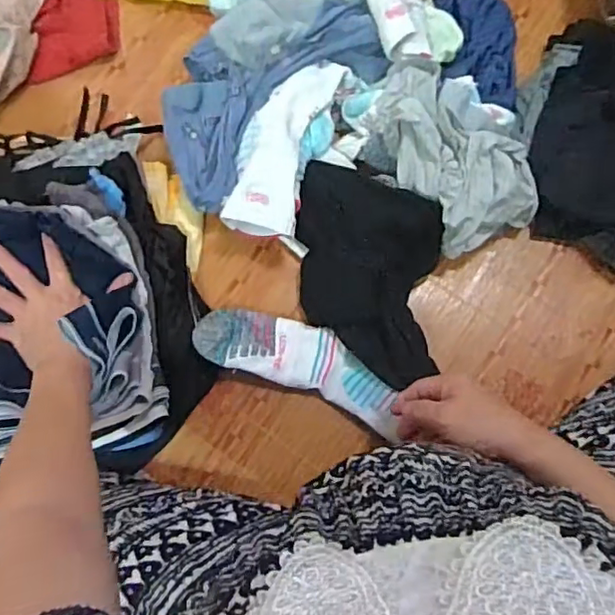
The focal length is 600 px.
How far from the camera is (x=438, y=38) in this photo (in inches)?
27.98

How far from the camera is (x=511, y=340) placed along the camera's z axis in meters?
0.695

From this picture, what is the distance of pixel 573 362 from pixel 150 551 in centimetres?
49.9

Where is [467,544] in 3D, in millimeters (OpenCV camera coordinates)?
(81, 120, 303)

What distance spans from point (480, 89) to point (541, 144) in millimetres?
96

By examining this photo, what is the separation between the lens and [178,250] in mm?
686

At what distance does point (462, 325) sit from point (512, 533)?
16.37 inches

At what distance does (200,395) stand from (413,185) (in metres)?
0.333

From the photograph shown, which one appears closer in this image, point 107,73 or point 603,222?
point 603,222

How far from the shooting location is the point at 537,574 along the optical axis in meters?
0.274

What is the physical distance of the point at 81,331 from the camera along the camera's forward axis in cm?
57.9

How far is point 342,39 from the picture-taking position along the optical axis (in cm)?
67.0

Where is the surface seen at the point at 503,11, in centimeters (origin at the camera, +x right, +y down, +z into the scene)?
(24.5, -36.9, 74.4)

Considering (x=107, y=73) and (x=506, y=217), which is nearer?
(x=506, y=217)

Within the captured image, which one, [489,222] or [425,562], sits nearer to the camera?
[425,562]

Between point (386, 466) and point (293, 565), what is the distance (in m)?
0.112

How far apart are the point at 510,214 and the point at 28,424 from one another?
520 mm

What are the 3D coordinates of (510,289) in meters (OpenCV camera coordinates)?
(0.241, -0.022, 0.710)

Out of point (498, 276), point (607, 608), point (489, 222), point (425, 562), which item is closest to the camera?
point (607, 608)

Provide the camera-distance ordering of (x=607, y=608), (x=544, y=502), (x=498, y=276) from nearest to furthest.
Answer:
(x=607, y=608)
(x=544, y=502)
(x=498, y=276)

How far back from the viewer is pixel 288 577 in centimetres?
30.7

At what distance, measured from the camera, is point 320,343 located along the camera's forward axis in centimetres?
67.5

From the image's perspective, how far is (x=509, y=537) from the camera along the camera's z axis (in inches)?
11.69
